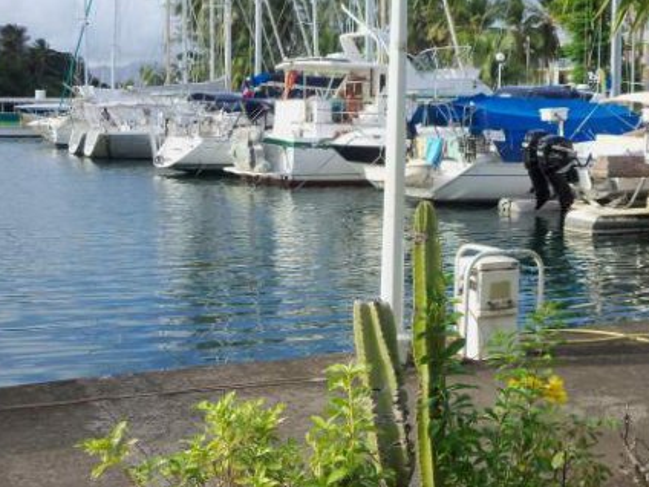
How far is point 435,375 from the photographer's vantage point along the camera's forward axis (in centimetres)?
387

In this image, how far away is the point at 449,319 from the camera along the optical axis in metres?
3.91

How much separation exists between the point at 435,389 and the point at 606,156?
22452 mm

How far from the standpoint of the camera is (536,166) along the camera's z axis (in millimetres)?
27602

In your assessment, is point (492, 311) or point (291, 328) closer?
point (492, 311)

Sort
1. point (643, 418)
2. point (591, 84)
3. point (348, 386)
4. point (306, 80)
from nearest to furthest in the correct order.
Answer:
point (348, 386), point (643, 418), point (306, 80), point (591, 84)

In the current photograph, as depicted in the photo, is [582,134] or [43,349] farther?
[582,134]

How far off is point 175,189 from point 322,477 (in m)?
37.3

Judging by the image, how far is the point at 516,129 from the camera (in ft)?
104

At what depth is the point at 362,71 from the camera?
4046cm

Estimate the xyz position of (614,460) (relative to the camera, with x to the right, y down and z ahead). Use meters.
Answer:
(1.51, 1.13, 5.69)

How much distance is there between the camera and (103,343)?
45.2 ft

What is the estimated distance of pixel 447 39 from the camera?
257 ft

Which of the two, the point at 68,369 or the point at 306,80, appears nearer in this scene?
the point at 68,369

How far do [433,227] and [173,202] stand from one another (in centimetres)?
3101

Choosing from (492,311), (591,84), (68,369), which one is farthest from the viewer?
(591,84)

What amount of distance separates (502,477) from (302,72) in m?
38.6

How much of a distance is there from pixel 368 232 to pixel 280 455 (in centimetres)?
2348

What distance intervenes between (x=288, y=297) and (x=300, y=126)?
76.3ft

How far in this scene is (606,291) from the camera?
58.1ft

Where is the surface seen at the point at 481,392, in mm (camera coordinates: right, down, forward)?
(1007, 958, 7043)

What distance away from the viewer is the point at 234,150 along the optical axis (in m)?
42.0

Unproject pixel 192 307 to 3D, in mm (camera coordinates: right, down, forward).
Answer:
(-1965, 946, 16536)
